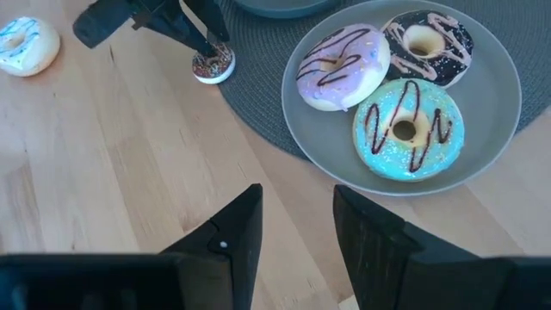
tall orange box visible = 0.
